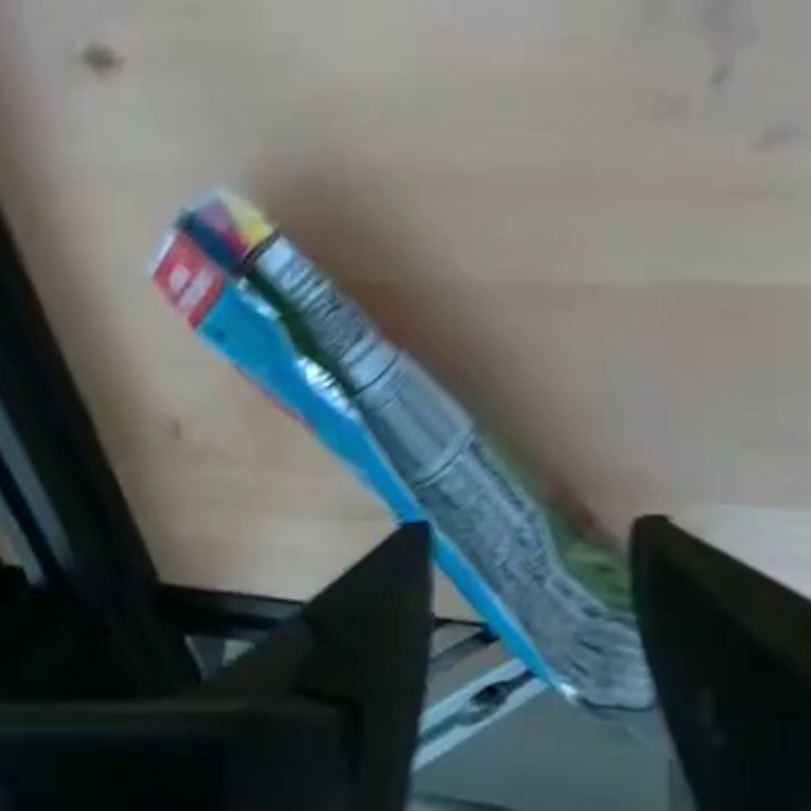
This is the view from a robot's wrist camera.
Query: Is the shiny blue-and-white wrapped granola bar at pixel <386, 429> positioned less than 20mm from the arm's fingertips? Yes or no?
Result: no
